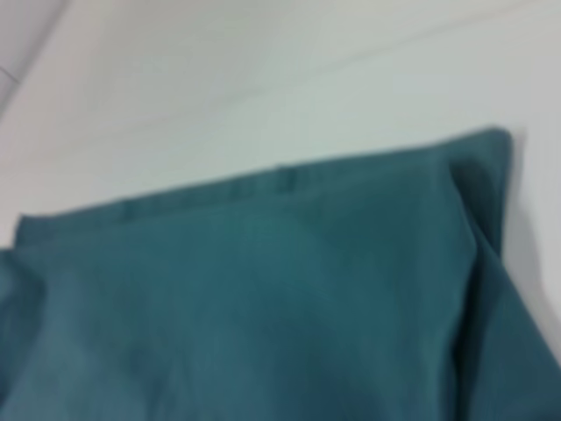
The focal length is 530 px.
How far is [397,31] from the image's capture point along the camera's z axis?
41.4cm

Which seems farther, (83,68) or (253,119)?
(83,68)

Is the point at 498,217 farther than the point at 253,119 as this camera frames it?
No

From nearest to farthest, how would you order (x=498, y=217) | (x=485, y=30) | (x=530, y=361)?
(x=530, y=361), (x=498, y=217), (x=485, y=30)

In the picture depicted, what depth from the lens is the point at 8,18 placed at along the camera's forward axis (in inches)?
36.01

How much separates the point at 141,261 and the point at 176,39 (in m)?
0.332

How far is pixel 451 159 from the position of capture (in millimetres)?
316

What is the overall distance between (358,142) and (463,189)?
95 millimetres

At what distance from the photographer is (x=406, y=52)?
1.299 ft

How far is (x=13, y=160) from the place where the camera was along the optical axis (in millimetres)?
754

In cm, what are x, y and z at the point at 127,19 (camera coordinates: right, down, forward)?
(-23.3, -28.4, 78.9)

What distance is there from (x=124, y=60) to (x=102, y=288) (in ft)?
1.256

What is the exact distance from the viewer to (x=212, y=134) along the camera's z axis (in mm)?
489

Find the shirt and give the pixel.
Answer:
(264, 289)

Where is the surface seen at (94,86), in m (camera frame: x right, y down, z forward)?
(-0.259, -0.170, 0.724)

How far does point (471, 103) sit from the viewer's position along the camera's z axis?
33.4 cm

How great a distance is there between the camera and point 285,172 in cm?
40.2

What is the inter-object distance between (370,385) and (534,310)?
88mm
